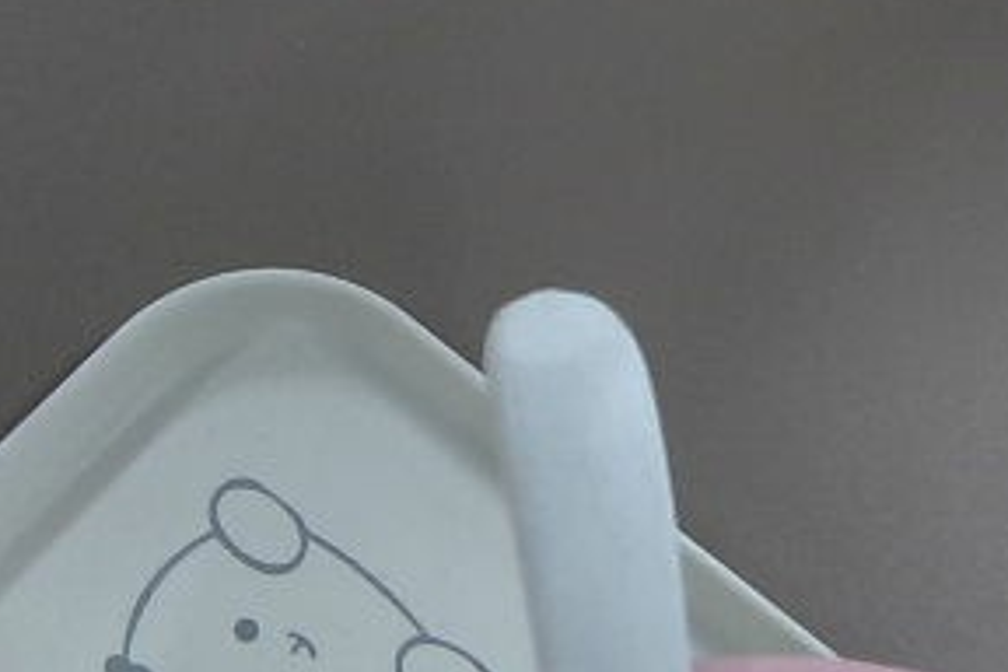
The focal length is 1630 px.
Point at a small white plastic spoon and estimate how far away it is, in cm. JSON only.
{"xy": [575, 411], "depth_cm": 21.7}
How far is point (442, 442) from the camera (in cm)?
28.6
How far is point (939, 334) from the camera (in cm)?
32.0
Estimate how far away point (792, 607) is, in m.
0.288
